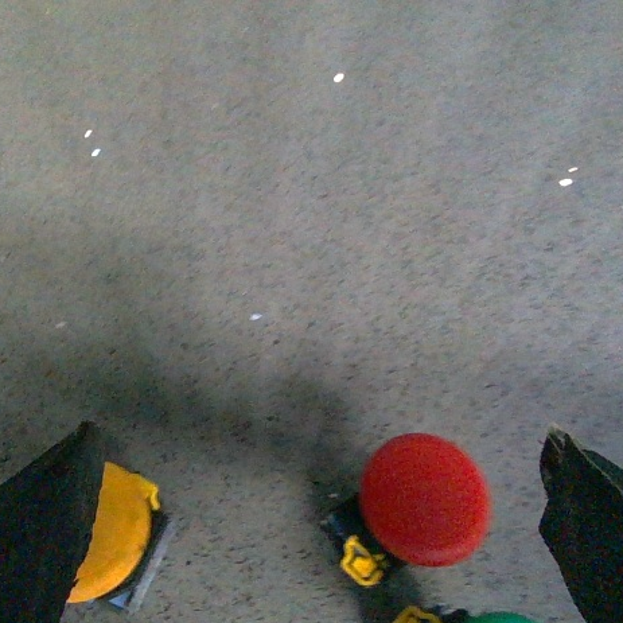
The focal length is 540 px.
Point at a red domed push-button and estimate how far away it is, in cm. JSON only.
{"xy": [423, 494], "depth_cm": 15.5}
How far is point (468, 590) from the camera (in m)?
0.210
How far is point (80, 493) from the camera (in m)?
0.089
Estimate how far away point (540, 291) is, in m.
0.291
